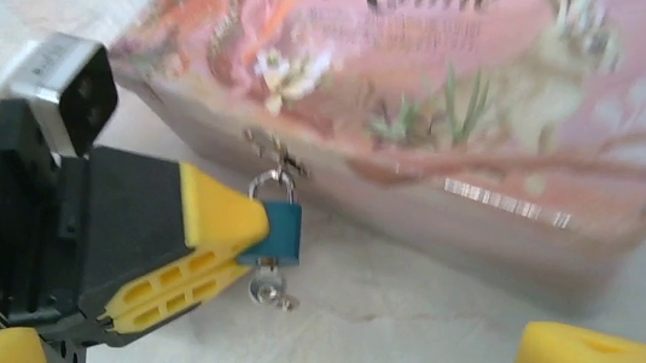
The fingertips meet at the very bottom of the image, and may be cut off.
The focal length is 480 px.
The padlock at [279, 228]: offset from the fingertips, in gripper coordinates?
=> right by 0.001 m, down by 0.028 m, forward by 0.087 m
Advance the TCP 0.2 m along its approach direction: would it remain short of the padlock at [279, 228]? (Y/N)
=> N
